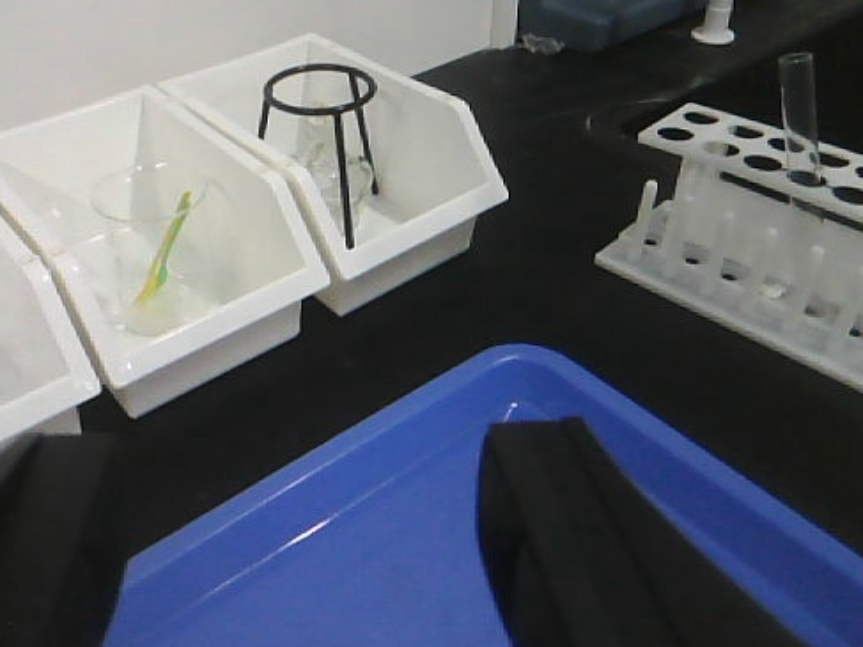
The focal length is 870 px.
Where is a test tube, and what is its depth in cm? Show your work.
Pixel: (796, 66)
Endpoints: (795, 54), (805, 184)
Size in the image = √((805 - 795)² + (184 - 54)²) = 130 px
True size ≈ 8.2 cm
Distance = focal length · true size / size in the image = 870 · 8.2 / 130 = 54.9 cm
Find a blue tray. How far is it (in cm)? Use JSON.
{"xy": [328, 596], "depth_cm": 44.5}
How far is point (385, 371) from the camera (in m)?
0.575
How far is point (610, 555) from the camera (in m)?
0.096
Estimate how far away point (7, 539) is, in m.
0.101
